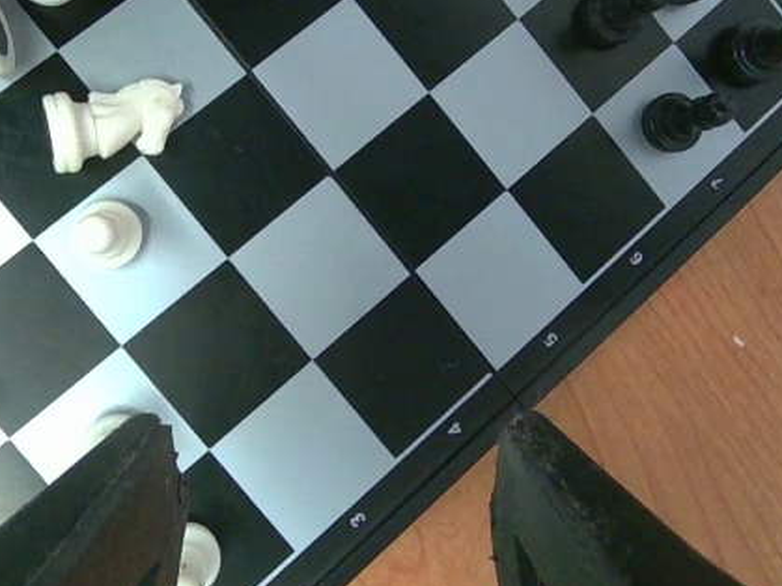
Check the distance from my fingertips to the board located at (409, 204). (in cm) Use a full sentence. The distance from the fingertips to the board located at (409, 204) is 9.4 centimeters.
